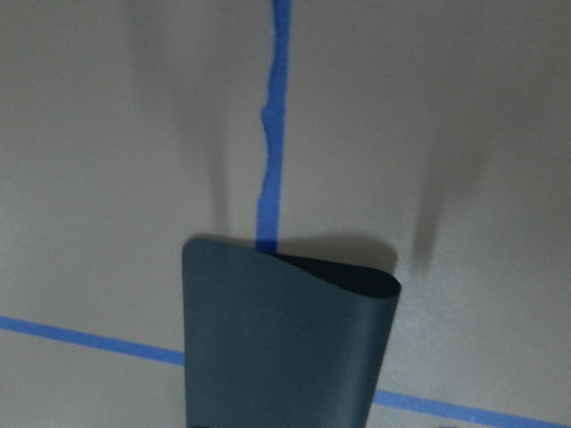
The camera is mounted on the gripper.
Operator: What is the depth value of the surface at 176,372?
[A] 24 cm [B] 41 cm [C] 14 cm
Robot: A
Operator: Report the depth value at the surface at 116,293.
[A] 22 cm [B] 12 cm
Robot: A
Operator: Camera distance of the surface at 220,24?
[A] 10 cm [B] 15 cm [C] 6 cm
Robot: B
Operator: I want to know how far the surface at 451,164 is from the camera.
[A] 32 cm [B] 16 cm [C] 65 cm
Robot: B
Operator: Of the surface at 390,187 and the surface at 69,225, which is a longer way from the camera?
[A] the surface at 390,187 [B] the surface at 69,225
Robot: B
